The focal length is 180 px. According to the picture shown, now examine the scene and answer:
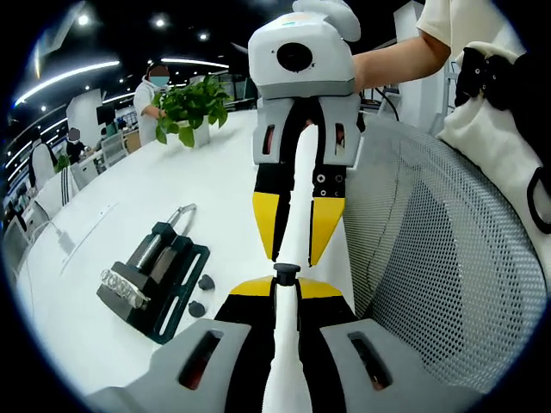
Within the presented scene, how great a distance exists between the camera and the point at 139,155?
802mm

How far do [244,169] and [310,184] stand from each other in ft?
0.59

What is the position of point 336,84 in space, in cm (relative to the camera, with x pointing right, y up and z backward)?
(3.7, 8.0, -10.3)

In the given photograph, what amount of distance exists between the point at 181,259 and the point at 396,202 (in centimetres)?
29.8

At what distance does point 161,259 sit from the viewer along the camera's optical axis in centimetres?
18.7

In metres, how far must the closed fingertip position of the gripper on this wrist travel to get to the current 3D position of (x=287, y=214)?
0.05

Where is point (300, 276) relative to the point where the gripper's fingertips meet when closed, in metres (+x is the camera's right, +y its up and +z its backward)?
(0.018, -0.029, -0.082)

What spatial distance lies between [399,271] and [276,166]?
174 mm

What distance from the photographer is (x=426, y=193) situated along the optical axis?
16.7 cm

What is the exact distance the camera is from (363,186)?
0.30 meters

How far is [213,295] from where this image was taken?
0.18m

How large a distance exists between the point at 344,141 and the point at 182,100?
70.6 centimetres

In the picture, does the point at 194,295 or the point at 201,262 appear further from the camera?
the point at 201,262

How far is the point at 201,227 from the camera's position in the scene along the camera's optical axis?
0.28 m

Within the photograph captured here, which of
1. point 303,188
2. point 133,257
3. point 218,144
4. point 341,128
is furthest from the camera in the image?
point 218,144

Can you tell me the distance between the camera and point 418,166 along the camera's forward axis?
0.19 meters

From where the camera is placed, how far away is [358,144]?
11.4cm

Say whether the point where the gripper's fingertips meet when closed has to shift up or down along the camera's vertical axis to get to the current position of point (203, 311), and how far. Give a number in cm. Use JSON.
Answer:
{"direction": "down", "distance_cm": 6.0}

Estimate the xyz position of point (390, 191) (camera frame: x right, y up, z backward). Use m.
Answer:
(0.161, 0.014, -0.236)

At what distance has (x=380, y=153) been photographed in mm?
275

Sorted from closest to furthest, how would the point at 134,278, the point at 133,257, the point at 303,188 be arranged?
1. the point at 134,278
2. the point at 133,257
3. the point at 303,188

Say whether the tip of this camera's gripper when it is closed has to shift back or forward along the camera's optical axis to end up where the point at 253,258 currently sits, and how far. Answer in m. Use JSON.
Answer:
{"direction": "forward", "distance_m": 0.107}

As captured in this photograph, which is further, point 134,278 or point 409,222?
point 409,222

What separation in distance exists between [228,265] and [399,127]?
12.95 inches

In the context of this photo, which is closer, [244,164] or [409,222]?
[409,222]

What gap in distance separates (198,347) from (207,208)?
300mm

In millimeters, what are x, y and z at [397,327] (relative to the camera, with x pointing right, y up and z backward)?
(111, -122, -117)
